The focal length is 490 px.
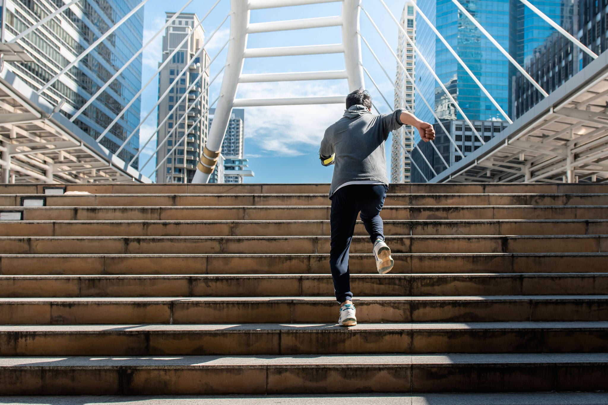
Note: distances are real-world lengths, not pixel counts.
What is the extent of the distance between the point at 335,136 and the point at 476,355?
73.2 inches

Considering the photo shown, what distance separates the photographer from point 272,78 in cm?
1898

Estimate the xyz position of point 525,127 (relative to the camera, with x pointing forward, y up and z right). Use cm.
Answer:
(1466, 225, 667)

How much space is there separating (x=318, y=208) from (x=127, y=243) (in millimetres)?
2088

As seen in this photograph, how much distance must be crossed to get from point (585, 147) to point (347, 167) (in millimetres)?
16472

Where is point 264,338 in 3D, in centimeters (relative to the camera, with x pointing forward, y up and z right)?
(343, -96, -27)

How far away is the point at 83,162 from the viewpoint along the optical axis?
22.7 meters

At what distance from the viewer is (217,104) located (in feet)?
62.6

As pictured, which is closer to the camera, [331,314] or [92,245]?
[331,314]

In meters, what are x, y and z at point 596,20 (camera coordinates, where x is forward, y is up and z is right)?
(62.94, 23.53, 37.73)

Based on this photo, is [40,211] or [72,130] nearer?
[40,211]

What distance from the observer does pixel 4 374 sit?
3.11m

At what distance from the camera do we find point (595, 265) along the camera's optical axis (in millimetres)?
4266

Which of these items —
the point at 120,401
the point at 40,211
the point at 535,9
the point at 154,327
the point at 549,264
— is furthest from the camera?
the point at 535,9

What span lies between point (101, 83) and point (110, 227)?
74.5 m

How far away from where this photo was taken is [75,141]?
17781 millimetres

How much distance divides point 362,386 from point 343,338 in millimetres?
396

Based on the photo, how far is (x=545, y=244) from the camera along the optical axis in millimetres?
4660

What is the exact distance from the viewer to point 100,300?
3.88 meters

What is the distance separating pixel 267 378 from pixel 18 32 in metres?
60.0

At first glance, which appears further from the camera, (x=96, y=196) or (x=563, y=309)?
(x=96, y=196)

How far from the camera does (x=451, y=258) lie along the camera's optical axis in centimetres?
433

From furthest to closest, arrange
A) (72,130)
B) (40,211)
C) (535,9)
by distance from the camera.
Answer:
(72,130)
(535,9)
(40,211)
